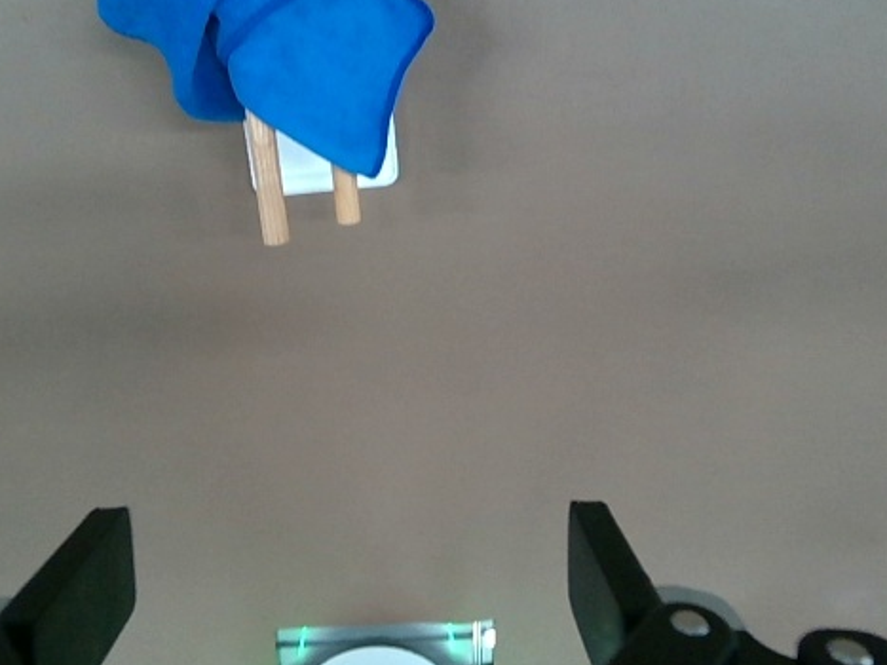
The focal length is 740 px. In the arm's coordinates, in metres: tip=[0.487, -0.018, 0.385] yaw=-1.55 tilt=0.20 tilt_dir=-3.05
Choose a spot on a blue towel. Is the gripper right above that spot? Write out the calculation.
Blue towel: pixel (274, 21)
Where the gripper would land: (377, 172)
Offset right in the picture ≈ -0.048 m
Offset up in the picture ≈ 0.106 m
Picture right, in the arm's axes = (cos(yaw), sin(yaw)) = (cos(-1.55), sin(-1.55)) = (0.021, -1.000)
Picture up, in the arm's axes = (-sin(yaw), cos(yaw)) = (1.000, 0.021)
Move = offset right × picture right + offset up × picture up = -0.048 × (0.021, -1.000) + 0.106 × (1.000, 0.021) = (0.105, 0.050) m
Goal = tip + move = (0.487, -0.018) + (0.105, 0.050) = (0.592, 0.032) m
Distance to move = √(0.105² + 0.050²) = 0.116 m
Lined up (within 0.02 m)? 0.116 ≥ 0.02, so no
